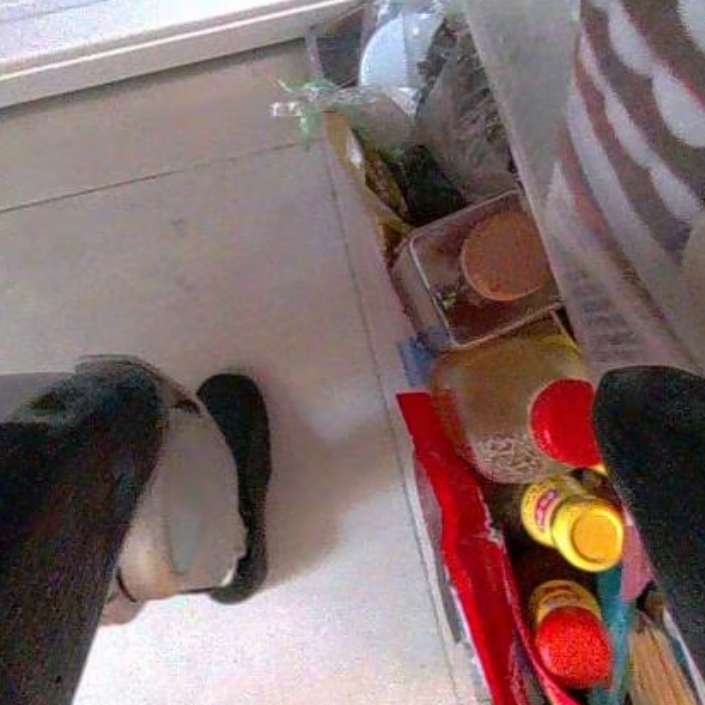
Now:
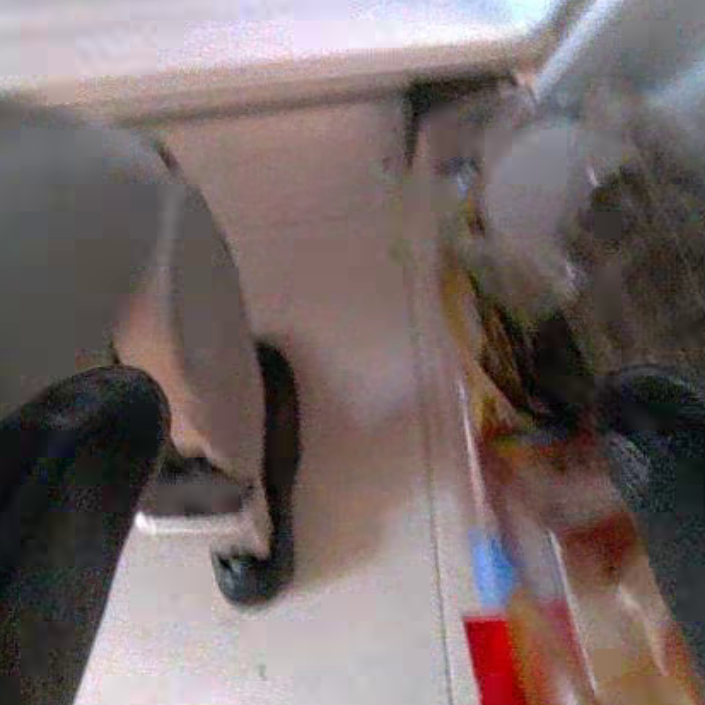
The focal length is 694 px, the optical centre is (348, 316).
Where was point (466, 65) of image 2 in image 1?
[348, 4]
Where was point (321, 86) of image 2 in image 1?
[240, 37]
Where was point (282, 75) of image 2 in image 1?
[208, 32]
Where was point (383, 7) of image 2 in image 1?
out of view
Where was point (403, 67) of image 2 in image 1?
[296, 10]
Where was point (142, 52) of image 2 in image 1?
[97, 24]
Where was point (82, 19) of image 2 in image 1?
[48, 2]
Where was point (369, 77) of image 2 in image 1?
[276, 25]
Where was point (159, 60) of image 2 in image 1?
[111, 30]
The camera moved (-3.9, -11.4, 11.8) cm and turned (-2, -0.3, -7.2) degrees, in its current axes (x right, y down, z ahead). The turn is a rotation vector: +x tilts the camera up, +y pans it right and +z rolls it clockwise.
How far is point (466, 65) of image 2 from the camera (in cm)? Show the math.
Same point in image 1: (348, 4)
Lens distortion: small
With the camera's turn undone = (348, 4) rotated by (2, 0.3, 7.2) degrees = (393, -23)
Parallax in y = -23 - 65 = -88 px
Pixels from centre = -23 - 316 = -339 px
Depth = (focal length * move down - pixels from centre * move ahead) / parallax = (694 * (-11.4) - (-339) * 11.8) / (-88) = (-7911.6 - (-4000.2)) / (-88) = -3911.4 / (-88) = 44.4 cm
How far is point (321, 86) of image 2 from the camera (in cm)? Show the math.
Same point in image 1: (240, 37)
Lens distortion: small
With the camera's turn undone = (240, 37) rotated by (2, 0.3, 7.2) degrees = (280, -3)
Parallax in y = -3 - 86 = -89 px
Pixels from centre = -3 - 316 = -319 px
Depth = (focal length * move down - pixels from centre * move ahead) / parallax = (694 * (-11.4) - (-319) * 11.8) / (-89) = (-7911.6 - (-3764.2)) / (-89) = -4147.4 / (-89) = 46.6 cm
